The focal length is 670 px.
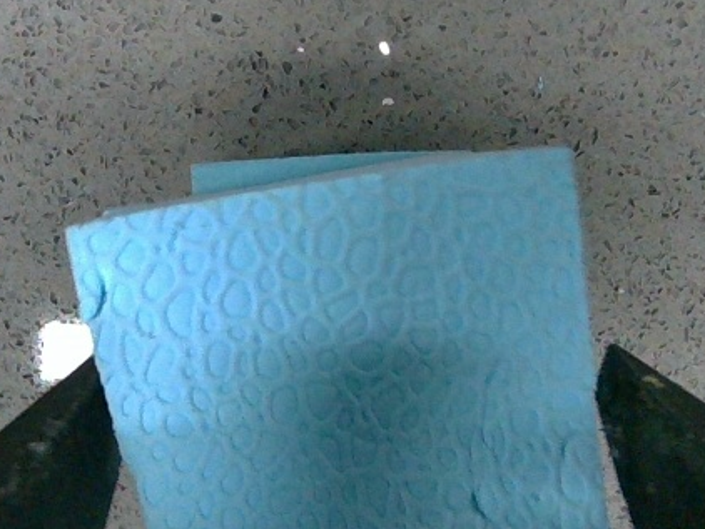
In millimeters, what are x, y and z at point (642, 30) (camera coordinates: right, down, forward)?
(87, -71, 206)

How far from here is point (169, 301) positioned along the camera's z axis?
0.250 feet

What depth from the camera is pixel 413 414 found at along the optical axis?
0.081 meters

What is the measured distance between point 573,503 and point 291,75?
0.142m

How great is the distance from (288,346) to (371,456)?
17 millimetres

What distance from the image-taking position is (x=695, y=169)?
8.41 inches

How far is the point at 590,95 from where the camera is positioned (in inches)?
8.10

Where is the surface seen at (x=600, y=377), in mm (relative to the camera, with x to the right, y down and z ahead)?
(37, 17, 104)

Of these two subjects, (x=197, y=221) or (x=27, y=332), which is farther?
(x=27, y=332)

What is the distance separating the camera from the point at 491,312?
81mm

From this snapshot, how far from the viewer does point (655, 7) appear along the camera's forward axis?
0.677ft

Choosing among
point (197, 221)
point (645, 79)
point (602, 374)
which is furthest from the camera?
point (645, 79)

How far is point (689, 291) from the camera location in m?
0.217

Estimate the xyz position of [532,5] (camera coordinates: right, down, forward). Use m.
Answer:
(0.053, -0.077, 0.200)

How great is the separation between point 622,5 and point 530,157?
0.153 meters

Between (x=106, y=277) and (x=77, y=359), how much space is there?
0.419 ft

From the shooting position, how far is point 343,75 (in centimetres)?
19.3

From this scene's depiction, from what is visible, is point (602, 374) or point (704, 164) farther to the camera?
point (704, 164)

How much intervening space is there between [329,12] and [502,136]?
0.063 meters

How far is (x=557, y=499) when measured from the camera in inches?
3.33

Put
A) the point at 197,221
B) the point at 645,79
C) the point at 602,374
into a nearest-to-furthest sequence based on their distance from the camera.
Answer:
the point at 197,221 → the point at 602,374 → the point at 645,79

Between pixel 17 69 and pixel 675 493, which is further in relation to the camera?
pixel 17 69

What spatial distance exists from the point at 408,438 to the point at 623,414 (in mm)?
35
